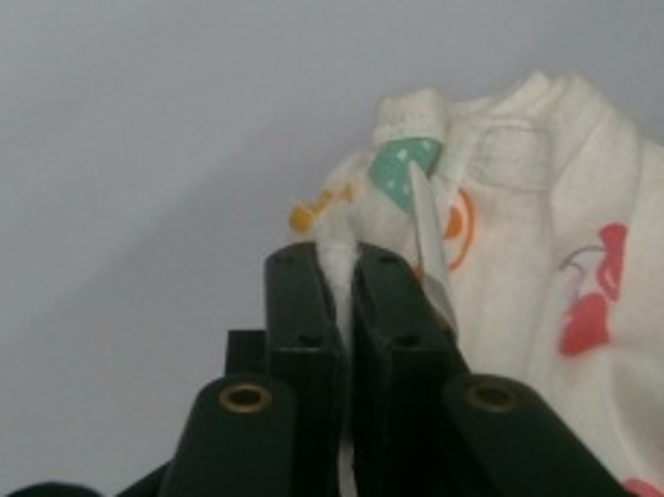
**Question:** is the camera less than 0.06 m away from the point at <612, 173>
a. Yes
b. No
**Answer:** b. No

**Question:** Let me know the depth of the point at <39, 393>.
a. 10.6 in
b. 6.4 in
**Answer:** b. 6.4 in

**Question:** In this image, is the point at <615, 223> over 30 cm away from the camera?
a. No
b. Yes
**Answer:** a. No

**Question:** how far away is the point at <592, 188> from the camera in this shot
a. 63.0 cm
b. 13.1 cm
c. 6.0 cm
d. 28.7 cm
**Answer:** b. 13.1 cm

